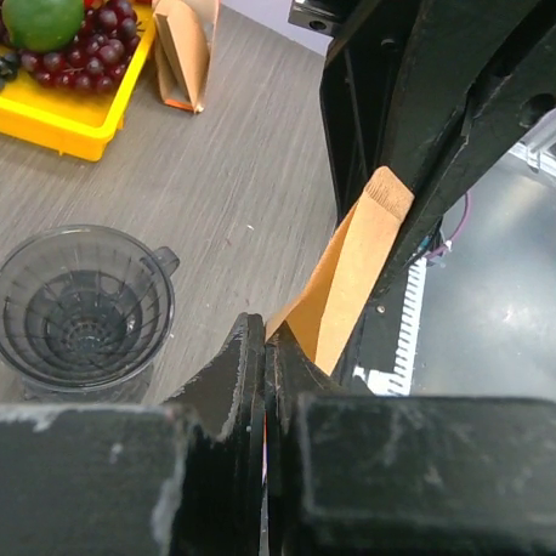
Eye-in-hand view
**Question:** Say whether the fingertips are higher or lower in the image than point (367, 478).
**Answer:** higher

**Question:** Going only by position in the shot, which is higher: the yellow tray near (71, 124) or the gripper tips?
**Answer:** the yellow tray near (71, 124)

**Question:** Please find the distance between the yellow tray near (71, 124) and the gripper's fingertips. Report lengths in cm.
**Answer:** 39.8 centimetres

